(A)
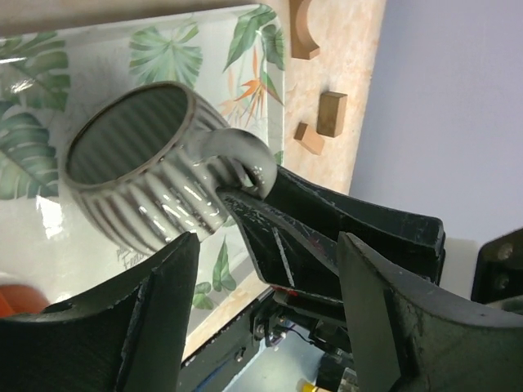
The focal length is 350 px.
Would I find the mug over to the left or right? Left
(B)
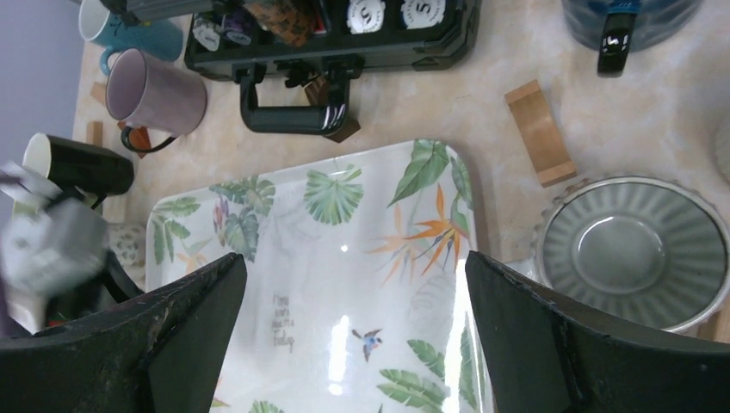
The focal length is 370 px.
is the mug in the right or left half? Left
